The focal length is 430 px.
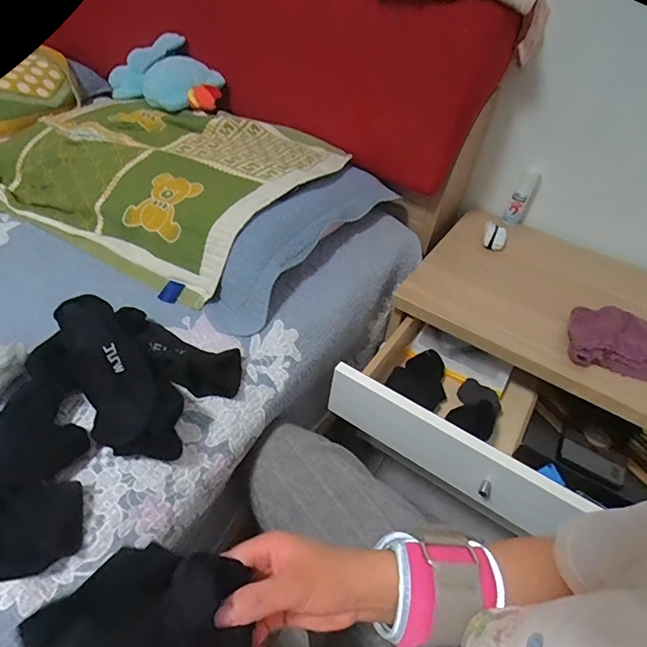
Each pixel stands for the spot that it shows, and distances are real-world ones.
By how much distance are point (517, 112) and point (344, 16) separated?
1.160 ft

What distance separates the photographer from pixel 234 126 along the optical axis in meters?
0.781

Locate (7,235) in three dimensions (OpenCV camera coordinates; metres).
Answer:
(-0.504, -0.140, 0.679)

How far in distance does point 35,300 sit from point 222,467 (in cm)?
36.8

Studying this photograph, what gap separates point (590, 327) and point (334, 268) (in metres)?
0.403

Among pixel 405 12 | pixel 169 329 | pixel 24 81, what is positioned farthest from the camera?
pixel 24 81

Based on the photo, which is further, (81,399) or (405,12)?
(405,12)

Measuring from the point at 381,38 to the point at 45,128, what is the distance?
2.017 feet

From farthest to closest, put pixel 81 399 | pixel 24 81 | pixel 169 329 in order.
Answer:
pixel 24 81 → pixel 169 329 → pixel 81 399

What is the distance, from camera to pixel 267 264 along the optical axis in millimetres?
588

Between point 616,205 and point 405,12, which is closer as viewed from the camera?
point 405,12

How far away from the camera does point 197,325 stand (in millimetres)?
581

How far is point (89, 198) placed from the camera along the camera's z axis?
68.6 cm

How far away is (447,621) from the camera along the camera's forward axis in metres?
0.317

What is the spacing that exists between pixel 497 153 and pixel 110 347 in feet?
2.948

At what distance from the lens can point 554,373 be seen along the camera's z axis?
62.7 cm

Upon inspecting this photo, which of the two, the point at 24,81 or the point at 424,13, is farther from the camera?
the point at 24,81

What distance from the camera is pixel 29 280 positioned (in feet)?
2.050

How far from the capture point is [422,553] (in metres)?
0.331

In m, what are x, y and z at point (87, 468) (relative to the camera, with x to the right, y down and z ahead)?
(-0.237, 0.146, 0.428)

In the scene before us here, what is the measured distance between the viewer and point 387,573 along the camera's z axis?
324mm

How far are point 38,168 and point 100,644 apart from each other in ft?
2.533

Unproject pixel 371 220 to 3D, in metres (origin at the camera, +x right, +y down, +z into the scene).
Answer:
(0.088, -0.188, 0.776)
